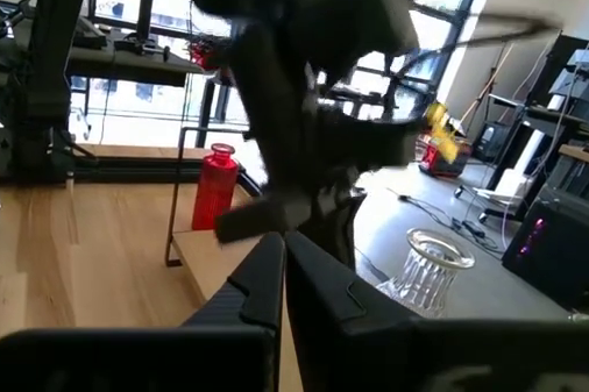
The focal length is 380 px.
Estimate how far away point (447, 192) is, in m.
3.809
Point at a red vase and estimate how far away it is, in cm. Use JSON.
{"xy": [215, 189], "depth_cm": 53.9}
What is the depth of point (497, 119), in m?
4.880
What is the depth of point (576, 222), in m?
2.313
